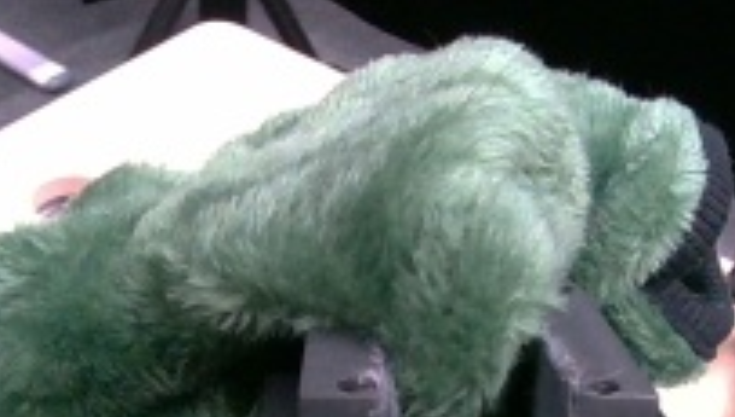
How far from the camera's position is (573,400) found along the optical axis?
0.247ft

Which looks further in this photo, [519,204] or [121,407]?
[121,407]

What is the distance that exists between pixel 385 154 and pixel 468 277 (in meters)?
0.02

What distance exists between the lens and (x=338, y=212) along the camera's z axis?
9.0 cm

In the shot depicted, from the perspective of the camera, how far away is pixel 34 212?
1.626ft

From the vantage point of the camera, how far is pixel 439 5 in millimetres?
1514

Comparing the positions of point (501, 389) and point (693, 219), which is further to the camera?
point (693, 219)

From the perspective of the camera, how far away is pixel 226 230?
0.314 feet

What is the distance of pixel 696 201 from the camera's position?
110 mm

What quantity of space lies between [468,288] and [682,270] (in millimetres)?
55

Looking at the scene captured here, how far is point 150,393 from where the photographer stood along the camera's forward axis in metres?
0.11

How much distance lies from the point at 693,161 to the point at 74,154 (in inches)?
19.68

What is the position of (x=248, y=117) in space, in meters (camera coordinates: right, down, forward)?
(-0.090, -0.067, 0.602)

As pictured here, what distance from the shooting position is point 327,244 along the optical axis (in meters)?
0.09

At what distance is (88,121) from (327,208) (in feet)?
1.70

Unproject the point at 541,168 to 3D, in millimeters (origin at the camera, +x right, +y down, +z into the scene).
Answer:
(20, -4, 89)

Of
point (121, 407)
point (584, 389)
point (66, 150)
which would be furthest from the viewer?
point (66, 150)

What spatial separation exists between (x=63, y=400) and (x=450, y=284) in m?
0.06

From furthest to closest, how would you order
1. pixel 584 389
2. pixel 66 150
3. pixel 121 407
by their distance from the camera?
pixel 66 150, pixel 121 407, pixel 584 389

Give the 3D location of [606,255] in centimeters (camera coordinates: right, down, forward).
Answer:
(3.3, 0.7, 10.7)

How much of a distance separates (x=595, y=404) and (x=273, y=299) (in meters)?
0.04

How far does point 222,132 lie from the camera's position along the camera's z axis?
583 millimetres

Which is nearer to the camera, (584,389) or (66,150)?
(584,389)
